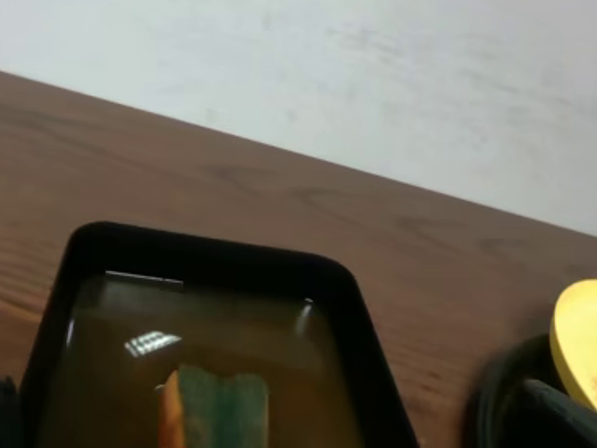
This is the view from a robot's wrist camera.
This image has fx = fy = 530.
**Depth reading at the point at column 422, row 367?**
14.7 in, roughly.

**How far away from the viewer does the point at column 115, row 299 sit?**
I'd say 13.2 in.

**How far into the scene is the point at column 140, row 198, counting from the camera?**
Estimated at 17.5 in.

